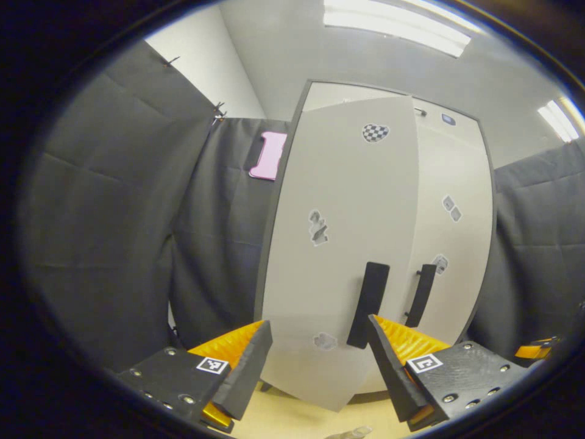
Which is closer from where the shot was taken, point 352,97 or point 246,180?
point 352,97

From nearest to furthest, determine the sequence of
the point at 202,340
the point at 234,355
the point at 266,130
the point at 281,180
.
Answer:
the point at 234,355, the point at 281,180, the point at 202,340, the point at 266,130

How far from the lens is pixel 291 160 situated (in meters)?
0.391

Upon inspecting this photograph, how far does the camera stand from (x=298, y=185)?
1.209 feet

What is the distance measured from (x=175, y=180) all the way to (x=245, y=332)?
0.950m

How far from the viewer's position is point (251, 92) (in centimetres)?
179.1

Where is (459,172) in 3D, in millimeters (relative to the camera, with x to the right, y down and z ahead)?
(395, -133, 327)

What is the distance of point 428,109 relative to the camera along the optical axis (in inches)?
14.43

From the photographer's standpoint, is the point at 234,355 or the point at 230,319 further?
the point at 230,319

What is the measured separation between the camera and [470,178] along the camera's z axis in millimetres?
318

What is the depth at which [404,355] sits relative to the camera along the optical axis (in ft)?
0.225

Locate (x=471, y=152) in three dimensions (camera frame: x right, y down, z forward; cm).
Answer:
(46.6, -21.1, 32.3)

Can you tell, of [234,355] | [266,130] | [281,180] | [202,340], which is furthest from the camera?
[266,130]

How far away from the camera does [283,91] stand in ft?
6.063

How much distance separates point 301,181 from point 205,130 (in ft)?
3.202

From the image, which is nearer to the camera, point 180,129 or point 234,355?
point 234,355

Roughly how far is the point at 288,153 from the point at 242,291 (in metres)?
0.717

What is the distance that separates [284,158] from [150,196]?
2.240ft

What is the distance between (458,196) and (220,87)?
1.849m

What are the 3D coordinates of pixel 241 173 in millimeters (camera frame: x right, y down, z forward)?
(-268, -265, 950)

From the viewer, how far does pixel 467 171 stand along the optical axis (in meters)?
0.321

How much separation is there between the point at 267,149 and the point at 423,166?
81.6 centimetres

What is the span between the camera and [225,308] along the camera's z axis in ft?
2.647
